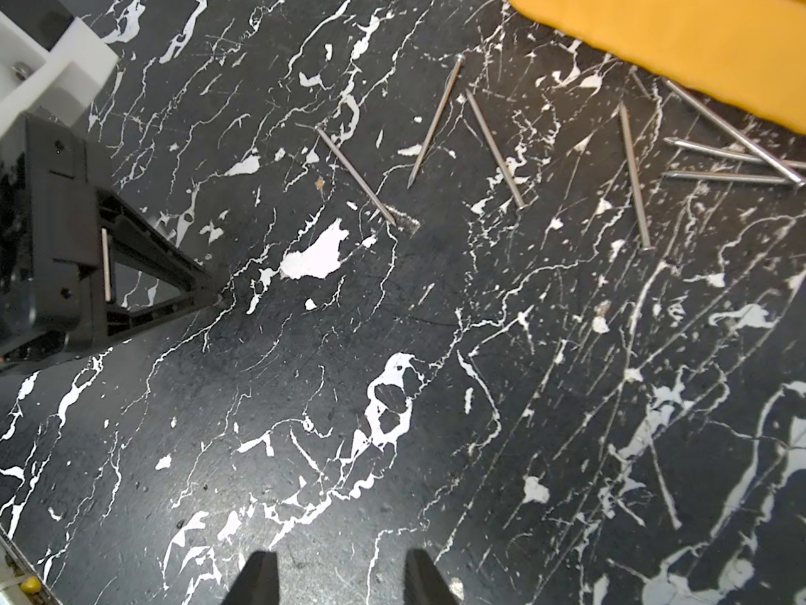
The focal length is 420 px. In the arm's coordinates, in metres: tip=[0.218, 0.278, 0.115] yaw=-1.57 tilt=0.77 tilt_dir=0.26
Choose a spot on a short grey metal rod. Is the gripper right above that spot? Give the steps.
Short grey metal rod: pixel (719, 122)
Spot straight below the gripper: (397, 516)
Error right in the picture ≈ 0.150 m
Error up in the picture ≈ 0.161 m
Picture right, in the arm's axes = (cos(yaw), sin(yaw)) = (cos(-1.57), sin(-1.57)) = (0.001, -1.000)
Picture up, in the arm's axes = (-sin(yaw), cos(yaw)) = (1.000, 0.001)
Move = error right × picture right + error up × picture up = 0.150 × (0.001, -1.000) + 0.161 × (1.000, 0.001) = (0.161, -0.150) m
Target = tip + move = (0.218, 0.278) + (0.161, -0.150) = (0.379, 0.128) m
Distance to move = √(0.161² + (-0.150)²) = 0.220 m
Lined up (within 0.02 m)? 0.220 ≥ 0.02, so no
